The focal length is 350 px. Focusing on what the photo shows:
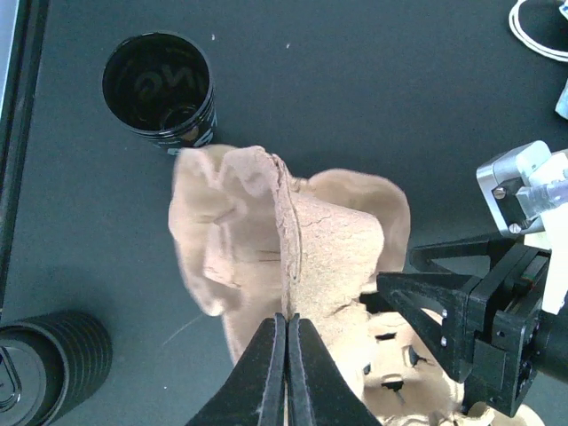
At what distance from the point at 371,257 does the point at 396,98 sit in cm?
31.9

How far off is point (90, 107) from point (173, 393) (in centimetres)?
31.3

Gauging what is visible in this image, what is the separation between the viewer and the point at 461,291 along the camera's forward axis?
18.2 cm

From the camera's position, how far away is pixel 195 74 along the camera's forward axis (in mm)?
316

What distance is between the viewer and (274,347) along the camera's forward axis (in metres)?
0.07

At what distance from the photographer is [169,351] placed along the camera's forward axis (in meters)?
0.34

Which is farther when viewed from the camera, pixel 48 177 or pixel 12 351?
pixel 48 177

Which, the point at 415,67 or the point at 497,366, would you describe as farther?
the point at 415,67

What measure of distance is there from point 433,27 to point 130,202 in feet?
1.30

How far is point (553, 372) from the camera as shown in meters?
0.18

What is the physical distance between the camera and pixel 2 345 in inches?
9.98

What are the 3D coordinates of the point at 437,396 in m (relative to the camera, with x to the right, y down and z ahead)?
(0.140, 0.166, 0.314)

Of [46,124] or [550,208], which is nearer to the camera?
[550,208]

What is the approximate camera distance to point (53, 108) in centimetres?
37.7

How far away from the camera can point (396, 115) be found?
0.39m

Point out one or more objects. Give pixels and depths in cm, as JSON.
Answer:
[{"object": "black open cup", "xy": [159, 84], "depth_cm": 33.0}, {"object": "ribbed black cup", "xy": [52, 354], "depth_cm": 26.6}, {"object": "brown moulded cup carrier", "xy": [265, 232], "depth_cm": 14.1}]

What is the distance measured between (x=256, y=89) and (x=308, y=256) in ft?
1.06

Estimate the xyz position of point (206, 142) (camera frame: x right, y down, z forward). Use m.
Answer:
(-0.077, -0.072, 0.344)
